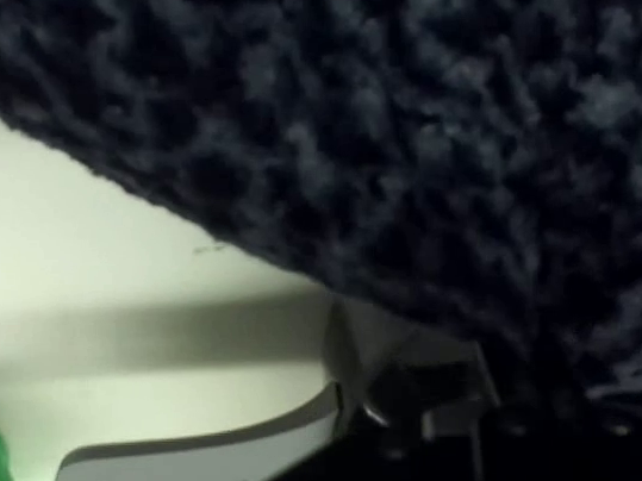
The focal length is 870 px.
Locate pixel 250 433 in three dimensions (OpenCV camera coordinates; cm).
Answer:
(-1.9, 5.4, 24.1)

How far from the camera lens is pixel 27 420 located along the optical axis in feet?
0.985

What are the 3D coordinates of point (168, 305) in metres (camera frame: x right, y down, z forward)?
(-0.051, 0.022, 0.293)

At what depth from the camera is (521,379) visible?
0.134m

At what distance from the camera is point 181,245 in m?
0.284

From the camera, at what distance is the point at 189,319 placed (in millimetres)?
296

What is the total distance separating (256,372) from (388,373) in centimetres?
9.9

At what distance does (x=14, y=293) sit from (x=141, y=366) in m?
0.048

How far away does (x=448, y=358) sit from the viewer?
0.706 ft

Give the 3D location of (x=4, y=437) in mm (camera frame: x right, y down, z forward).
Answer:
(-109, 68, 302)

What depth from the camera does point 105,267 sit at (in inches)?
11.20

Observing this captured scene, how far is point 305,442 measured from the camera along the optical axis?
23.9cm

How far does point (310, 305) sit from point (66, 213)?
85 mm

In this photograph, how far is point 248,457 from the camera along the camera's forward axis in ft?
0.784

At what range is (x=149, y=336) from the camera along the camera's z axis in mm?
297
